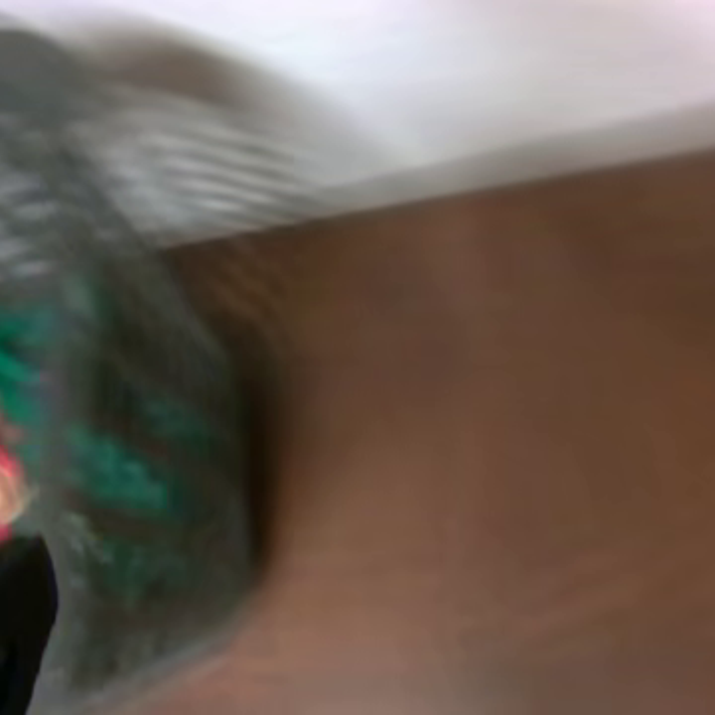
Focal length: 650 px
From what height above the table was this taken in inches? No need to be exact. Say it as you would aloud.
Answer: Eighteen inches
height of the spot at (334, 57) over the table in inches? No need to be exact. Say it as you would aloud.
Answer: Five inches
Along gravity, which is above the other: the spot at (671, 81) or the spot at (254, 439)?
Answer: The spot at (671, 81)
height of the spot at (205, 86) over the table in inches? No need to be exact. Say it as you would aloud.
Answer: Five inches
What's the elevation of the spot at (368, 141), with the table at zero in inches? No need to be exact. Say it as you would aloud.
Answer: Two inches
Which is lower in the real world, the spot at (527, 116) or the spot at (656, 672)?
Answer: The spot at (656, 672)
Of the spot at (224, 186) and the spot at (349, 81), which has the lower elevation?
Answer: The spot at (224, 186)
